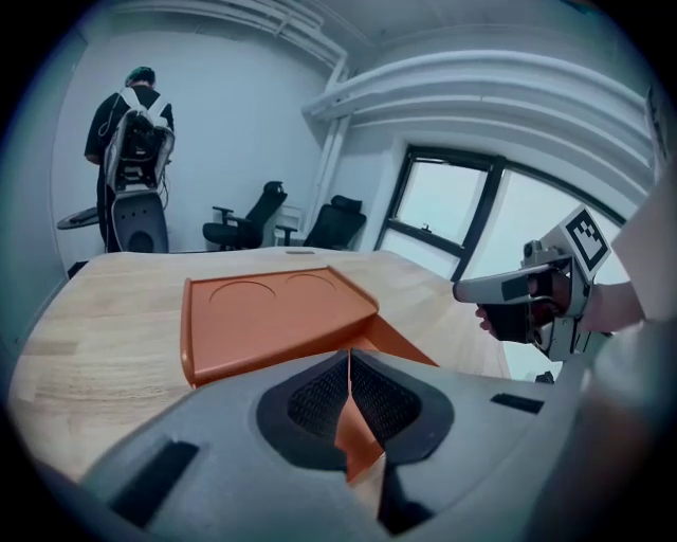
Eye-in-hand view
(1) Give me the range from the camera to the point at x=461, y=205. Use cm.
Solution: I'd say 118.1 cm.
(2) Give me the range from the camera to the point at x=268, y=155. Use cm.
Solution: I'd say 151.7 cm.
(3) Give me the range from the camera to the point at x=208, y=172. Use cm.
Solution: I'd say 121.2 cm.
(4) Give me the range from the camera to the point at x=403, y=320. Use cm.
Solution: I'd say 36.0 cm.
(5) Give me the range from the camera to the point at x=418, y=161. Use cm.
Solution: I'd say 136.9 cm.
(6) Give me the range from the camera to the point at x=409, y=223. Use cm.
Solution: I'd say 158.2 cm.
